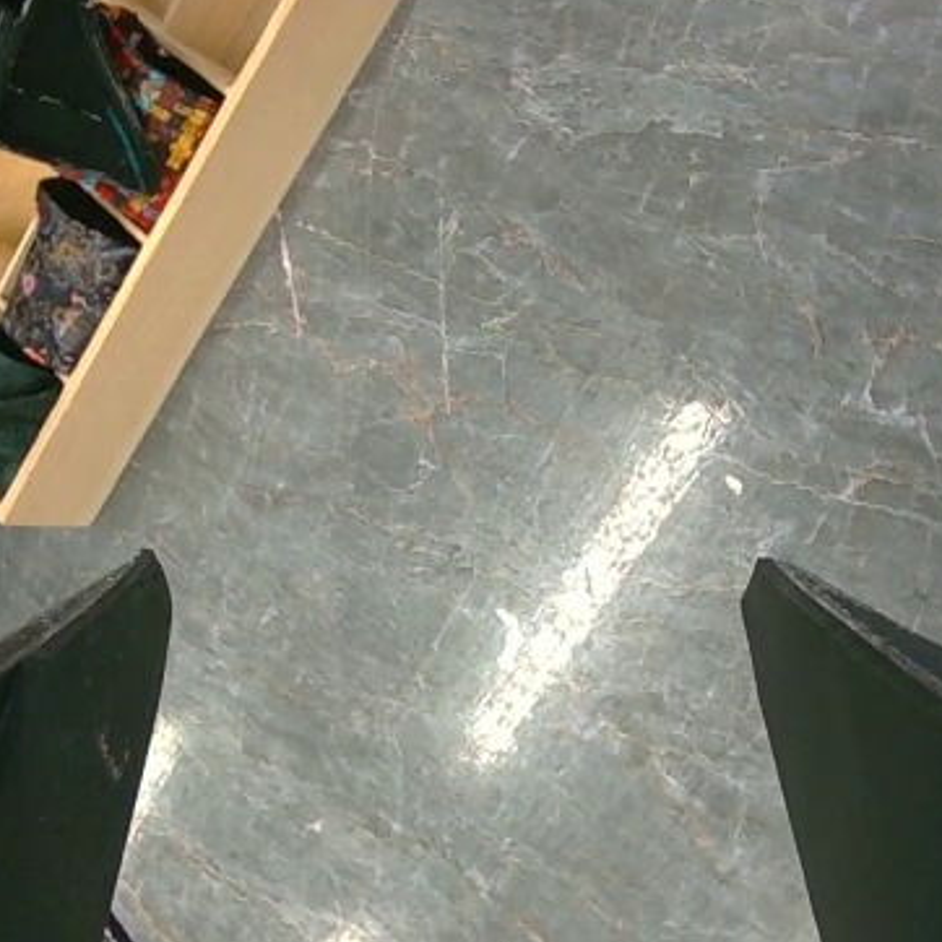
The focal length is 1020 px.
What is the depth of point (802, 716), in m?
0.125
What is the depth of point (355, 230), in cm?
45.9
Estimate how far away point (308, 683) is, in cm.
45.1
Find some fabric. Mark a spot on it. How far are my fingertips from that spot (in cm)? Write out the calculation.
Where the fingertips would meet: pixel (457, 587), depth ~ 14.9 cm
Fabric: pixel (74, 271), depth ~ 45.4 cm
Ahead = object depth - fingertip depth = 45.4 - 14.9 = 30.5 cm
Right of the fingertips ~ -17.6 cm
Down from the fingertips ~ -9.8 cm
Straight-line distance = sqrt(ahead**2 + right**2 + down**2) = sqrt(30.5**2 + (-17.6)**2 + (-9.8)**2) = 36.6 cm
